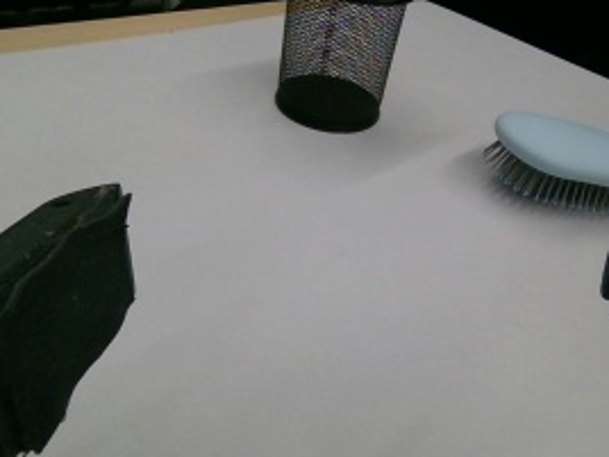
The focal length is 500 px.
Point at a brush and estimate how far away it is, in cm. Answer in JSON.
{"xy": [562, 162], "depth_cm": 30.2}
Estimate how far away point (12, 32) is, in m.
0.433
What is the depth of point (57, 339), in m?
0.067
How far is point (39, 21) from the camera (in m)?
1.845
